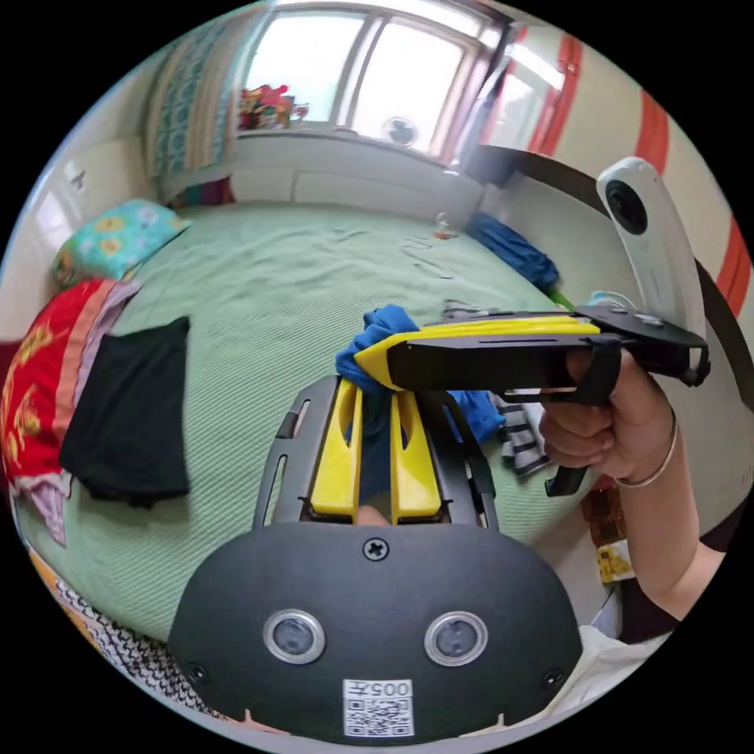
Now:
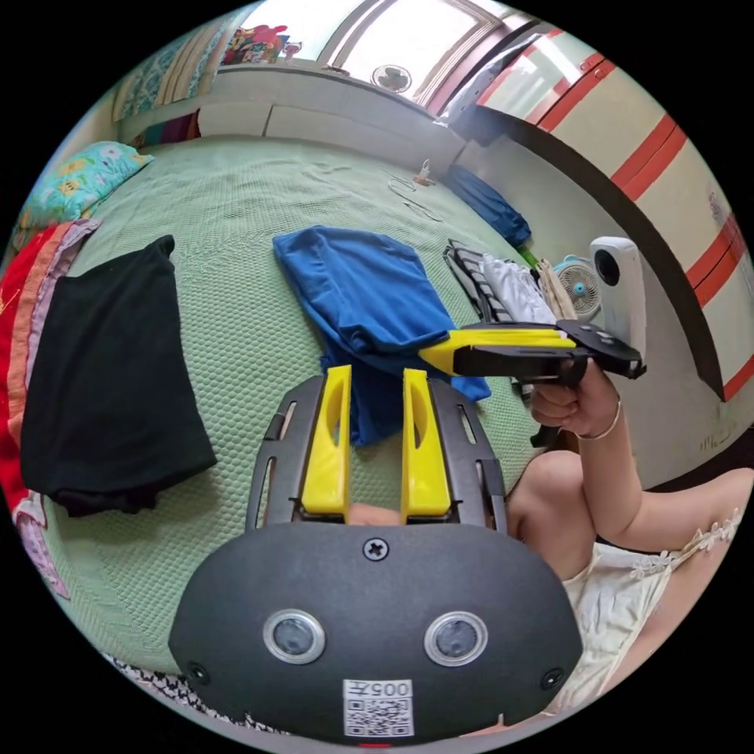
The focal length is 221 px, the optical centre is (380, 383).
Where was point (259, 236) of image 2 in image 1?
[257, 317]
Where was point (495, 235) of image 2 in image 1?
[520, 281]
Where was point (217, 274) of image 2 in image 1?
[218, 354]
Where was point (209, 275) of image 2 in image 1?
[212, 354]
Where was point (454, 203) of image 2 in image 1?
[475, 254]
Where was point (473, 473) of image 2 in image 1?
moved
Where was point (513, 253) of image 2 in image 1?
[539, 297]
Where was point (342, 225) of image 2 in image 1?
[333, 300]
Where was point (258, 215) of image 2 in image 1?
[261, 296]
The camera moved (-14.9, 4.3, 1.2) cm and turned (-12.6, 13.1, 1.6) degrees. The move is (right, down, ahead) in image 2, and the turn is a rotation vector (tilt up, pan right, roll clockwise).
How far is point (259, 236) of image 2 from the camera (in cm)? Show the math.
In image 1: (257, 317)
Lens distortion: too large to triangulate
Depth by eye ≈ 30.7 cm
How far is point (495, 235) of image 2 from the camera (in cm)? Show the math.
In image 1: (520, 281)
Lens distortion: too large to triangulate
Depth by eye ≈ 109.4 cm
